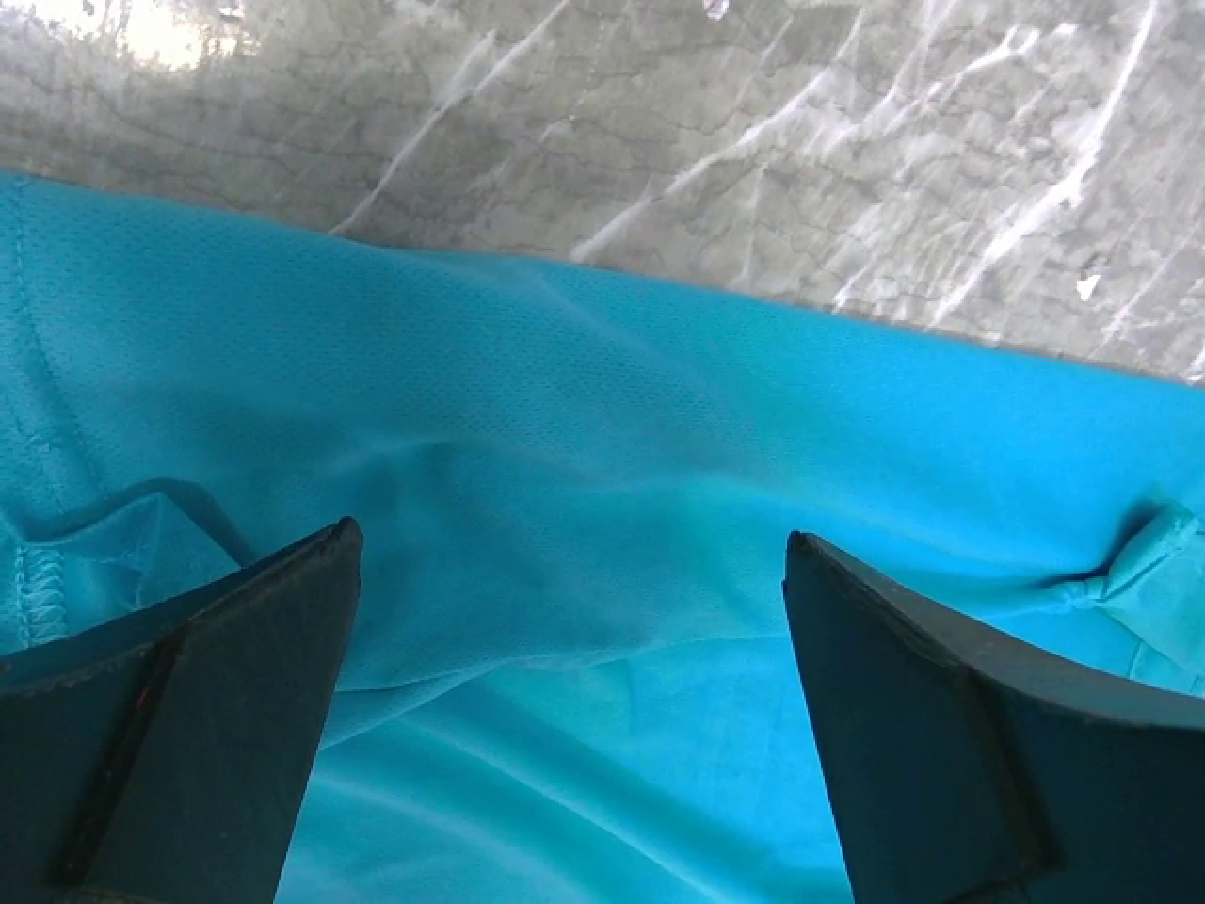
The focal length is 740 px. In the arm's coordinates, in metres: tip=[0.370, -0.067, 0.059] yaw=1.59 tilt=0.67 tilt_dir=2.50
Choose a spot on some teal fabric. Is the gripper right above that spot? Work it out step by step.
Teal fabric: at (578, 460)
Where the gripper would land: (504, 472)
Offset right in the image ≈ 0.021 m
Offset up in the image ≈ 0.000 m
Image right, in the arm's axes = (cos(yaw), sin(yaw)) = (cos(1.59), sin(1.59)) = (-0.019, 1.000)
Image up, in the arm's axes = (-sin(yaw), cos(yaw)) = (-1.000, -0.019)
Move = offset right × image right + offset up × image up = 0.021 × (-0.019, 1.000) + 0.000 × (-1.000, -0.019) = (0.000, 0.021) m
Goal = tip + move = (0.370, -0.067) + (0.000, 0.021) = (0.370, -0.046) m
Length of the move = √(0.000² + 0.021²) = 0.021 m
Lined up (within 0.02 m)? 0.021 ≥ 0.02, so no
